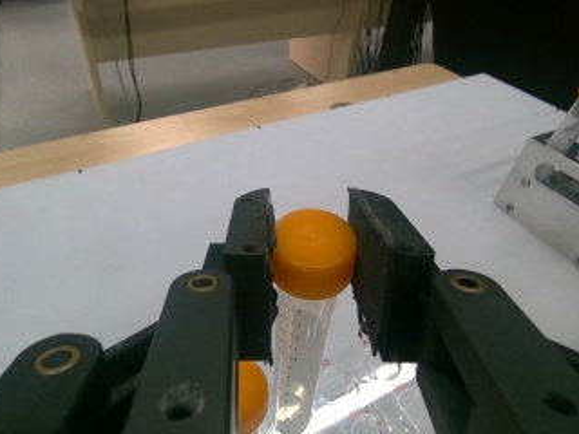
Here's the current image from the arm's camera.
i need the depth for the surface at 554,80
1122 millimeters.
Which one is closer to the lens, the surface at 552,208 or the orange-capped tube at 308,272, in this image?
The orange-capped tube at 308,272.
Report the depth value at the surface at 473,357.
57 millimeters.
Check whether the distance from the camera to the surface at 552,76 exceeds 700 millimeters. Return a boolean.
True
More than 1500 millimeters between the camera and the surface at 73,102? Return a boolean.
True
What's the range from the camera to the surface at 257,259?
77 millimeters.
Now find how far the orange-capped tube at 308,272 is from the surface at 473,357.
41 millimeters.
